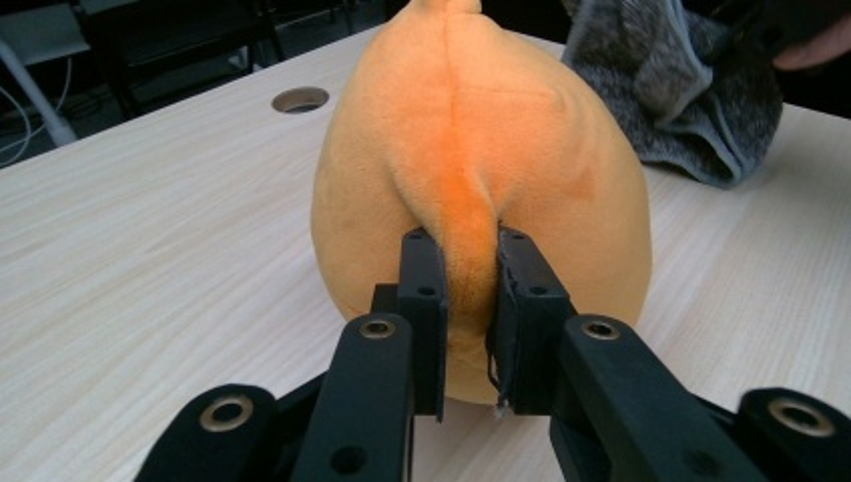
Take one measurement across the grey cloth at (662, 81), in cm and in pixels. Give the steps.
Physical span: about 14.3 cm
Opposite edges: (572, 30), (769, 142)
Span in the image = sqrt((769 - 572)^2 + (142 - 30)^2) = 227 px
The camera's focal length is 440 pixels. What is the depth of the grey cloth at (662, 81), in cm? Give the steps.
Distance = focal length * physical span / span in the image = 440 * 14.3 / 227 = 27.7 cm
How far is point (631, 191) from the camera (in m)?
0.130
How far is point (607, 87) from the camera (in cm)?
28.6
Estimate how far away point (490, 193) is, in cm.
10.1
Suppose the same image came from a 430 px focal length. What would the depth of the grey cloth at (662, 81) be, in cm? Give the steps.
Distance = focal length * physical span / span in the image = 430 * 14.3 / 227 = 27.1 cm
